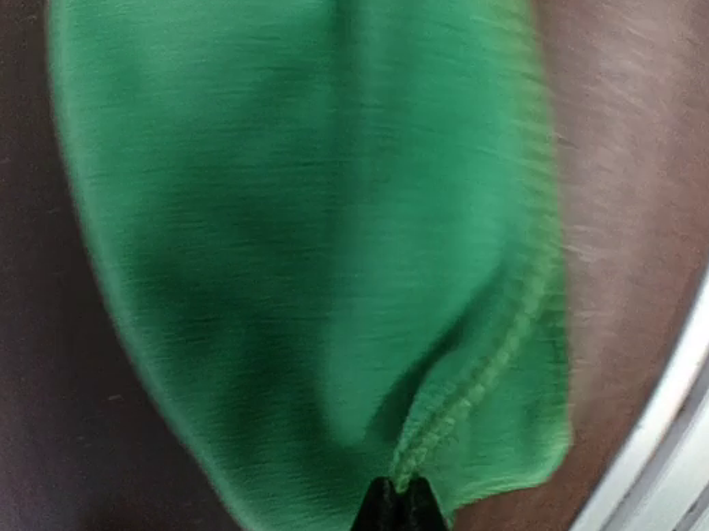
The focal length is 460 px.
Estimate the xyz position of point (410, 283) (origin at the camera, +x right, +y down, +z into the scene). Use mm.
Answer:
(13, 4, 104)

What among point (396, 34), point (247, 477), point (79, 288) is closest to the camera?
point (396, 34)

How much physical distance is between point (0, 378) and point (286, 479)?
172 mm

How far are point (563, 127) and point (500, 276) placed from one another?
0.037 metres

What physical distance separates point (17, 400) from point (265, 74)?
0.662 feet

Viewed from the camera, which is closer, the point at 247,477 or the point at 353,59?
the point at 353,59

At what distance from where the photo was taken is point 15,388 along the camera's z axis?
0.584 ft

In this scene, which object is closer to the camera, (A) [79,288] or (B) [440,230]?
(B) [440,230]

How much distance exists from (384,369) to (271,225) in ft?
0.145

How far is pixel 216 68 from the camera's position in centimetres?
10.2

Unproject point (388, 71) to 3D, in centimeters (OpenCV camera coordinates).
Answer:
(0.7, -4.1, 9.2)

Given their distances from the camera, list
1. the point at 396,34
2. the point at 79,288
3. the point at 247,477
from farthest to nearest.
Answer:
the point at 79,288 → the point at 247,477 → the point at 396,34

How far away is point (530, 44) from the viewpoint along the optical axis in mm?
90

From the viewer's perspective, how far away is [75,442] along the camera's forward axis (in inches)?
6.91

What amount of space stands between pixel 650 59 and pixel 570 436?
0.103 m

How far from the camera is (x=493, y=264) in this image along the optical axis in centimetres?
9.8

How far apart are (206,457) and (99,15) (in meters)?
0.126

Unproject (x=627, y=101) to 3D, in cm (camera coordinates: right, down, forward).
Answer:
(6.2, -3.8, 8.8)

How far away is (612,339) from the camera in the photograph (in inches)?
4.12

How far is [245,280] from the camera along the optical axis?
0.113 metres

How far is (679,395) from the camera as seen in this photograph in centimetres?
10.4

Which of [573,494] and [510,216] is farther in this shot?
[573,494]

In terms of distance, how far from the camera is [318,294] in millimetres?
113
